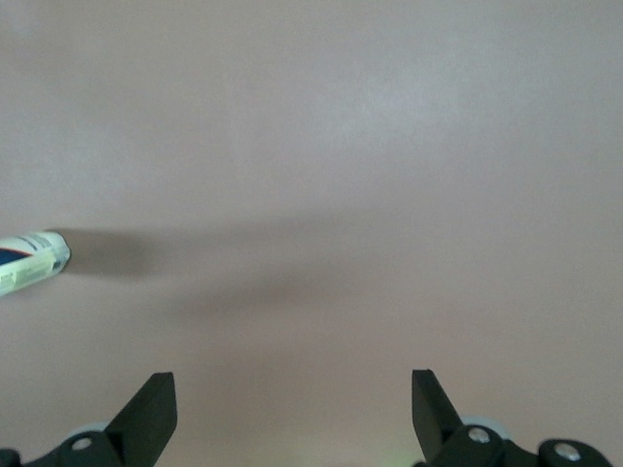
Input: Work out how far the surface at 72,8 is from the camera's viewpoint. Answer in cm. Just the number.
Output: 58.4
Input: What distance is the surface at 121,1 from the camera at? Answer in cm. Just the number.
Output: 57.7
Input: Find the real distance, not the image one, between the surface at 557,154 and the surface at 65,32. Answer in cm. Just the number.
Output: 74.1
